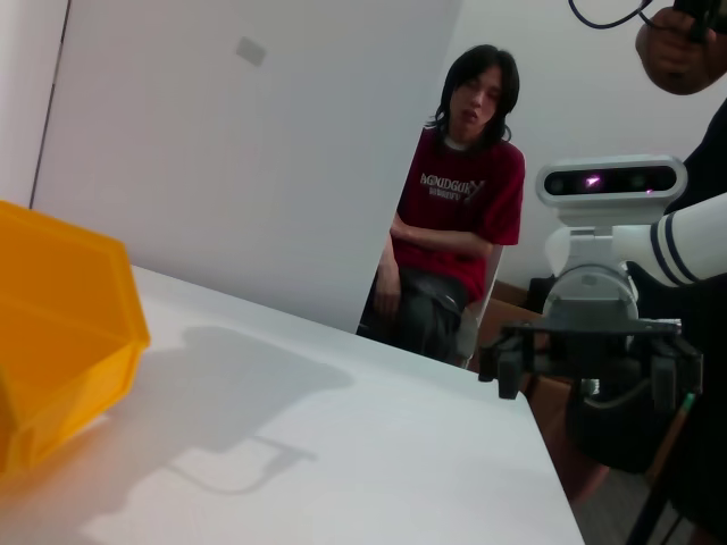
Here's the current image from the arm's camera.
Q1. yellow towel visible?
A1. No

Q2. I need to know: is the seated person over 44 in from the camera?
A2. Yes

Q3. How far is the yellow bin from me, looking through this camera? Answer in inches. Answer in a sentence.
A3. It's roughly 18.2 in from the lens.

